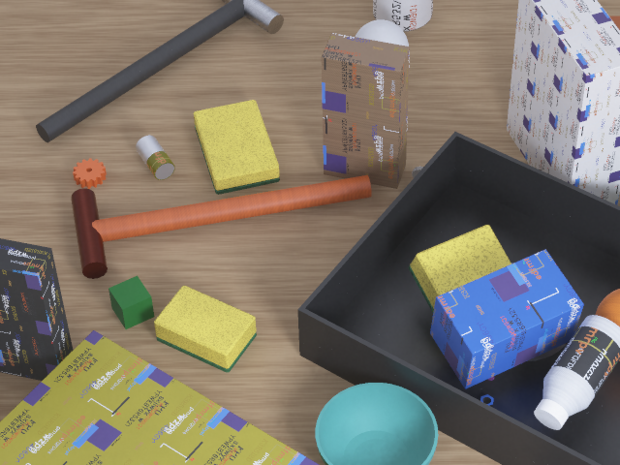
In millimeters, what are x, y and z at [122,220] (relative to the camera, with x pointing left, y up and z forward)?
(204, 13, 1789)

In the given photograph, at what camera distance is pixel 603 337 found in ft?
5.221

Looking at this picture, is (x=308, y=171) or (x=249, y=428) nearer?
(x=249, y=428)

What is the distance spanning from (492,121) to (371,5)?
0.249 meters

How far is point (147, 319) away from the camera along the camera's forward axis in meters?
1.729

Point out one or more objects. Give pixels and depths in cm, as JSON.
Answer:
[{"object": "box", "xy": [505, 318], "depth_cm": 159.5}, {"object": "sponge", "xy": [205, 328], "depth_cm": 167.9}]

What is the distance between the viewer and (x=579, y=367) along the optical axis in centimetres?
157.5

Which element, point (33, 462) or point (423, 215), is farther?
point (423, 215)

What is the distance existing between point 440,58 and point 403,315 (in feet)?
1.318

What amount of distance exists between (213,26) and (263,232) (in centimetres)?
32.4

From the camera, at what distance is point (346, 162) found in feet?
6.027

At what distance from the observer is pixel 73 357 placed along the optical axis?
162.7 cm

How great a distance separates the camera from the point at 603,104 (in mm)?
1686

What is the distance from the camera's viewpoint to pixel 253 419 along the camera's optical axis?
5.388 ft

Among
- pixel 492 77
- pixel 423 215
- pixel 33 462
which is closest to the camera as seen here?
pixel 33 462

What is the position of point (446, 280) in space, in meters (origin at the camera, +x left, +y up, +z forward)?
(-0.138, -0.048, 1.666)

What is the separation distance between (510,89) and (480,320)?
44.3 cm

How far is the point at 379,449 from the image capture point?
1.611 meters
